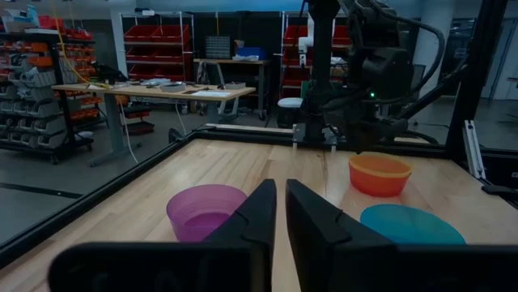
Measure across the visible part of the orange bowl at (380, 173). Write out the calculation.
Real size ≈ 10.9 cm
Edges: (350, 174), (409, 174)
Size in pixels = 409 - 350 = 59 px
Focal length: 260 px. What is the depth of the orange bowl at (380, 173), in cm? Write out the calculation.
Distance = focal length * real size / size in pixels = 260 * 10.9 / 59 = 48.0 cm
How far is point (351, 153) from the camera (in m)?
0.722
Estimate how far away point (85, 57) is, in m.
3.375
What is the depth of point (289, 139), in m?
0.774
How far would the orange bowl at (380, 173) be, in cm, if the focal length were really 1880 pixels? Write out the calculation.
Distance = focal length * real size / size in pixels = 1880 * 10.9 / 59 = 347.3 cm
